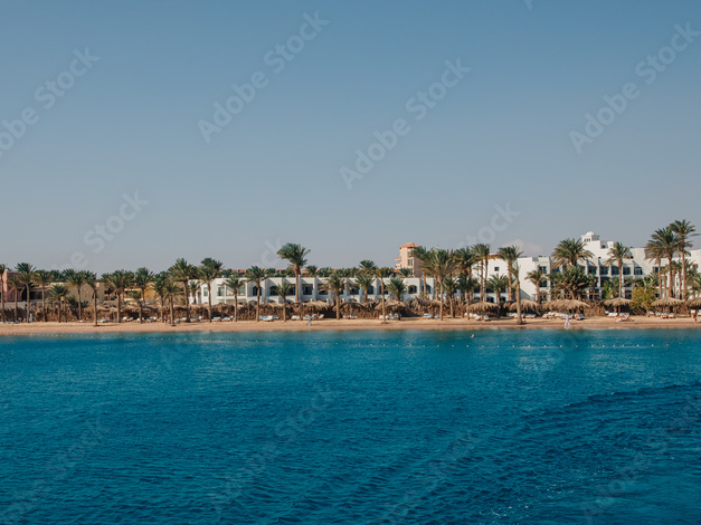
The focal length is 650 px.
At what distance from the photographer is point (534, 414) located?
1444 inches

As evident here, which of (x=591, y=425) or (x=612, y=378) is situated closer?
(x=591, y=425)

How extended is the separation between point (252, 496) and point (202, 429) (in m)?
12.1

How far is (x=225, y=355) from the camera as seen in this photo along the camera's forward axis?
72811 mm

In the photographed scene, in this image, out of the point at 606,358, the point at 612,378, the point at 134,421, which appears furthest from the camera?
the point at 606,358

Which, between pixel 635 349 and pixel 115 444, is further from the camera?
pixel 635 349

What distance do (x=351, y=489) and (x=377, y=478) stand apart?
1.67 meters

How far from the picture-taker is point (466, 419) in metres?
35.5

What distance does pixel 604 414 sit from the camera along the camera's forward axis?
36.6m

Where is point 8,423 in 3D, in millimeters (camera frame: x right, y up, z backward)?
(-19293, -9160, -35292)

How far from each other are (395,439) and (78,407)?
855 inches

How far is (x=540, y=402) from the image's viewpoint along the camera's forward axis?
133 feet

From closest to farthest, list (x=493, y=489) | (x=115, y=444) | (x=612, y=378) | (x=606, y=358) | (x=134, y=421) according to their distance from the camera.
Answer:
1. (x=493, y=489)
2. (x=115, y=444)
3. (x=134, y=421)
4. (x=612, y=378)
5. (x=606, y=358)

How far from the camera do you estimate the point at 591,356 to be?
215 ft

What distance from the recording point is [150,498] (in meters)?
22.2

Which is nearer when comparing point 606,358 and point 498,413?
point 498,413

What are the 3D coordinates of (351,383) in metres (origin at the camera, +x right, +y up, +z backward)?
(0.05, -9.46, -49.42)

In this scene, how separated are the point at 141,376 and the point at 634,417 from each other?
38.7m

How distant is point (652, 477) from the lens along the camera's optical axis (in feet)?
80.5

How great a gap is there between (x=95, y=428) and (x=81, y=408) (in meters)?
6.81

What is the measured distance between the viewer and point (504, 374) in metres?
53.4

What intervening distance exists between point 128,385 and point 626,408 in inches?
1397

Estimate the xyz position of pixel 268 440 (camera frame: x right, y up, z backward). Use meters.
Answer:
(-4.00, -8.75, -30.94)
